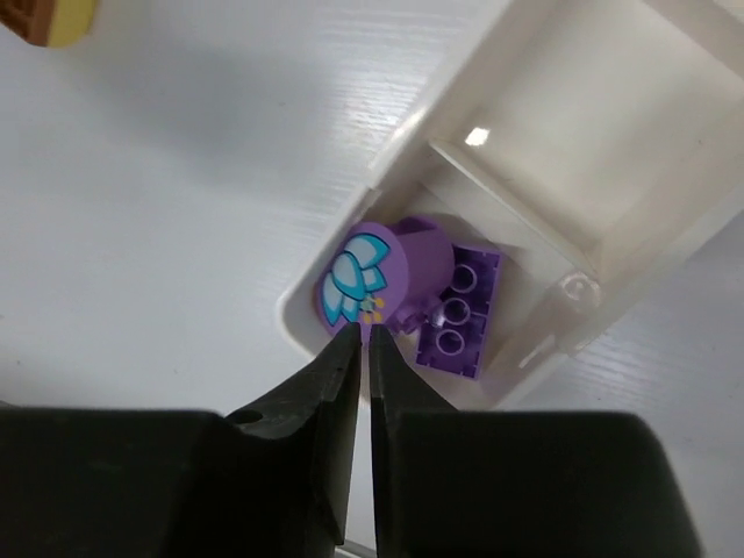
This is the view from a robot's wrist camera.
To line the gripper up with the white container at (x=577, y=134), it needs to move 8.6 cm right.
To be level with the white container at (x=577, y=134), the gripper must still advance 8.6 cm.
